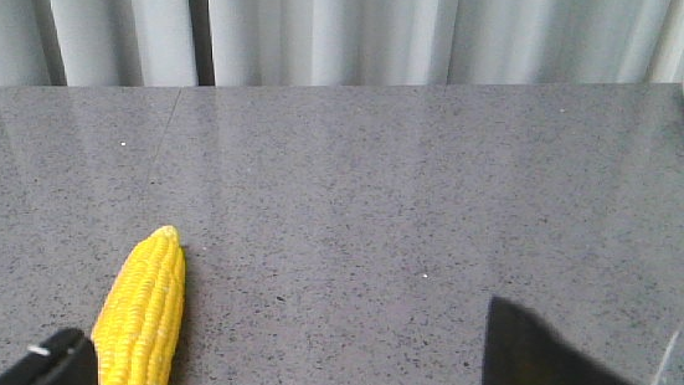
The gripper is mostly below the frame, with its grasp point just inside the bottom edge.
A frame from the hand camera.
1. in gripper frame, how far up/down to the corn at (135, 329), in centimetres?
11.2 centimetres down.
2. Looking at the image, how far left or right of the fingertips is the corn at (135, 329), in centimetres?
8.5 centimetres left.
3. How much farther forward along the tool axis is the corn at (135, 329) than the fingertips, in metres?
0.190 metres.
